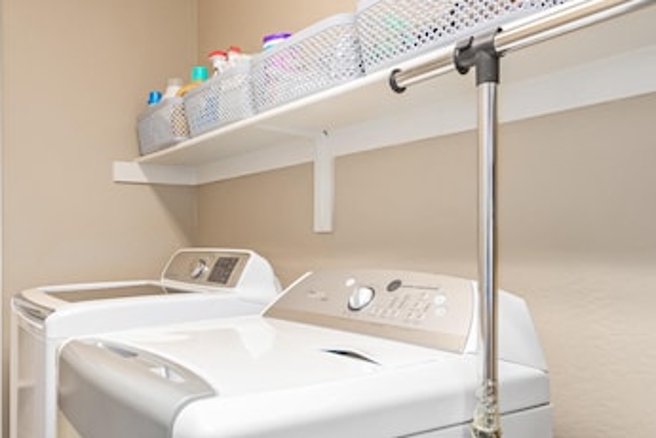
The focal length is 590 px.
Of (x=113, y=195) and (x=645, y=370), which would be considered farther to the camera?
(x=113, y=195)

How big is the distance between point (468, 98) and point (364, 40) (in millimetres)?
279

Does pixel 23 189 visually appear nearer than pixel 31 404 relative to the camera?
No

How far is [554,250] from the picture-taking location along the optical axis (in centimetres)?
122

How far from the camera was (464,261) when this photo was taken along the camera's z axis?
4.55ft

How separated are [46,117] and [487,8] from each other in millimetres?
1813

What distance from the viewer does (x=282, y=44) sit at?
1.45m

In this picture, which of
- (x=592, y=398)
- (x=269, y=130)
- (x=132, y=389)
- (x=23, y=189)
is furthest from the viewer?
(x=23, y=189)

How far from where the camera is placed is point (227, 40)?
237cm

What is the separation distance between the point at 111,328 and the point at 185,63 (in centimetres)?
158

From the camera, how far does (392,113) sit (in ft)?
4.99

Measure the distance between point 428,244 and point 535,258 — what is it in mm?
289

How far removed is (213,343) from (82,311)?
419 millimetres

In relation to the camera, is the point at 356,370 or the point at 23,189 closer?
the point at 356,370

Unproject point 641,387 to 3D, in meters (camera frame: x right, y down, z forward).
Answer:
(0.54, 0.29, 1.07)

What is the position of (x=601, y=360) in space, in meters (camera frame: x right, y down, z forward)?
(0.50, 0.26, 1.13)

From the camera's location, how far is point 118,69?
94.3 inches

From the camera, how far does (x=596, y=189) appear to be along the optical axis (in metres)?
1.16

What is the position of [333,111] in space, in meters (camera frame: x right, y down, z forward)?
(0.01, -0.26, 1.48)

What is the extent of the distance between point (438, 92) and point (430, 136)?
0.47ft

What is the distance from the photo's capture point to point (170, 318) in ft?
4.72

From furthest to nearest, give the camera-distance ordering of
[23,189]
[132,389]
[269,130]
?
[23,189] → [269,130] → [132,389]

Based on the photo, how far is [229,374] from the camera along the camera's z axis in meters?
0.82
